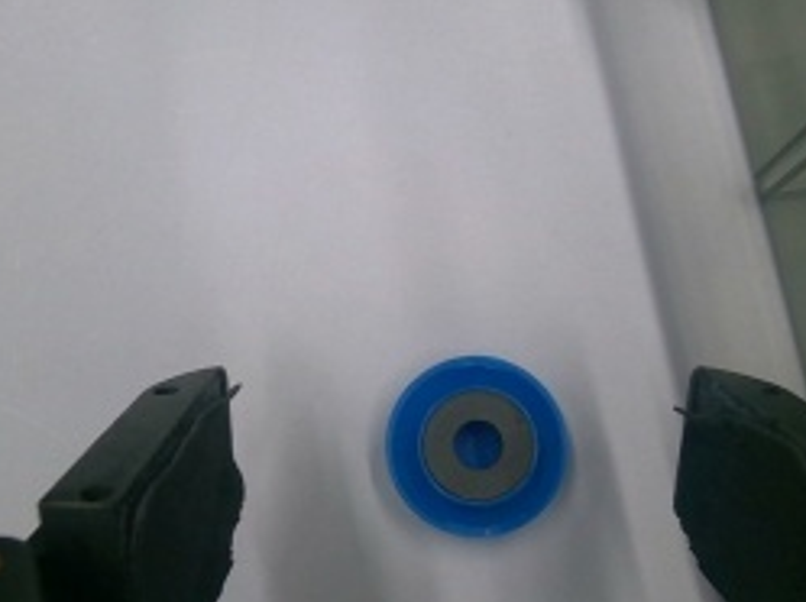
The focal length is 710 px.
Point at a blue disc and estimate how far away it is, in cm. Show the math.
Location: (477, 445)
Opposite edges: (386, 446), (568, 446)
Size in pixels = 568 − 386 = 182 px
True size ≈ 2.9 cm
Depth = focal length × true size / size in pixels = 710 × 2.9 / 182 = 11.3 cm
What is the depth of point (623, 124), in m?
0.129
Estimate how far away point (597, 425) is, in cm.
12.1
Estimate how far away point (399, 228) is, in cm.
12.6
